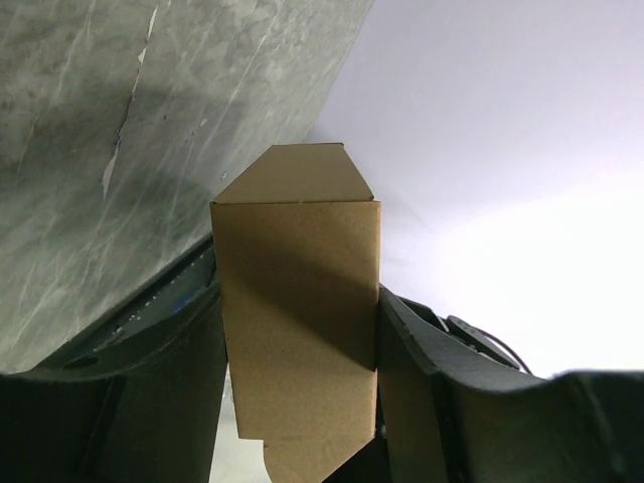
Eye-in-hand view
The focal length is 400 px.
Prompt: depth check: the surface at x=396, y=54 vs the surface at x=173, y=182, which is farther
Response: the surface at x=396, y=54

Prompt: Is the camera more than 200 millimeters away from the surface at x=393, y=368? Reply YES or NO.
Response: NO

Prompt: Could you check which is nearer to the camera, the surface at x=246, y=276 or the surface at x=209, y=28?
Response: the surface at x=246, y=276

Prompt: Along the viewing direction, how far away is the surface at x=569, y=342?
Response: 867 millimeters

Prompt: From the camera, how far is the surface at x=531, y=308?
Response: 847 millimeters

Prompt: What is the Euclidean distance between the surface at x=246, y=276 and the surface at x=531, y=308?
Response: 877 millimeters

